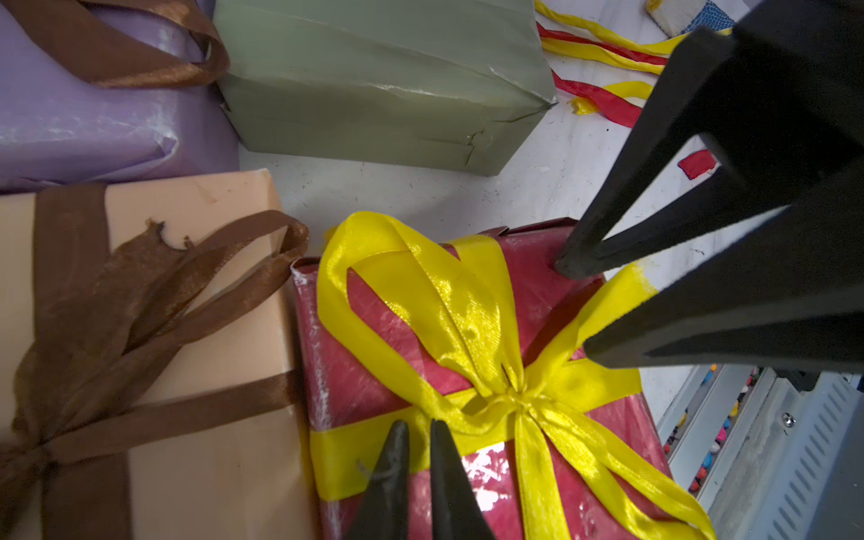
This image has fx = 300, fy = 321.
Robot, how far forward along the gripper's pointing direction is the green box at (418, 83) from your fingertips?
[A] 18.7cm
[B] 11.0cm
[B] 11.0cm
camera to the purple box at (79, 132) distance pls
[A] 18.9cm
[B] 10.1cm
[B] 10.1cm
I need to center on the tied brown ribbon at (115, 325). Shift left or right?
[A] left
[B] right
[A] left
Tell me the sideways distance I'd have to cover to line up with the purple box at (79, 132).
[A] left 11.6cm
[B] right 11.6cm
[A] left 11.6cm
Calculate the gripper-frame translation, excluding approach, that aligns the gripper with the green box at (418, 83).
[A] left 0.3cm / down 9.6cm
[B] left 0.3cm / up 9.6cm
[B] left 0.3cm / up 9.6cm
